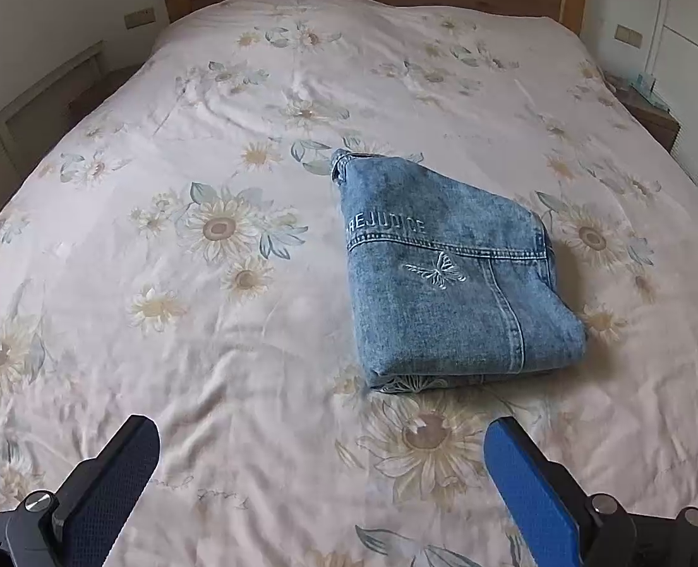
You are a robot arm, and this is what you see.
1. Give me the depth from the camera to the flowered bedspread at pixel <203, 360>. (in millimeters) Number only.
360
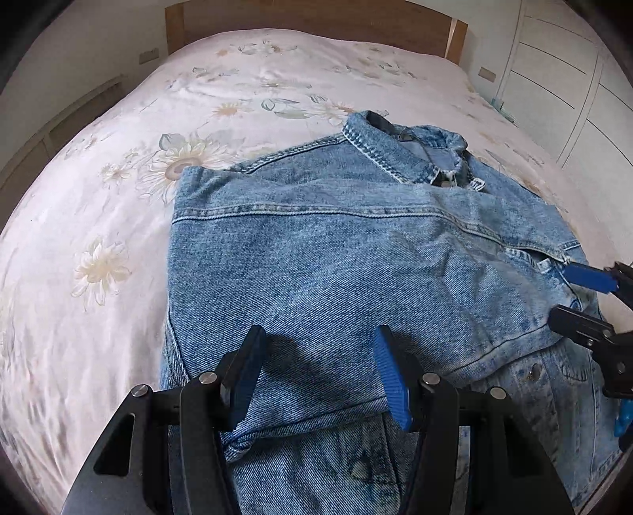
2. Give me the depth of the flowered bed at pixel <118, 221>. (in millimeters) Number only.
174
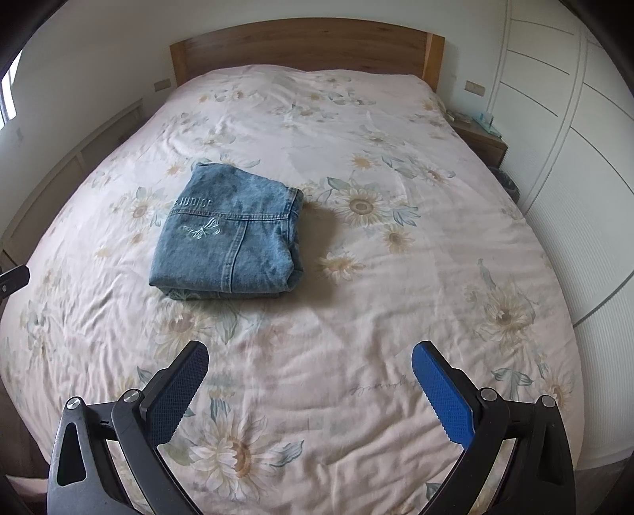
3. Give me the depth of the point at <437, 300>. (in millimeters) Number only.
360
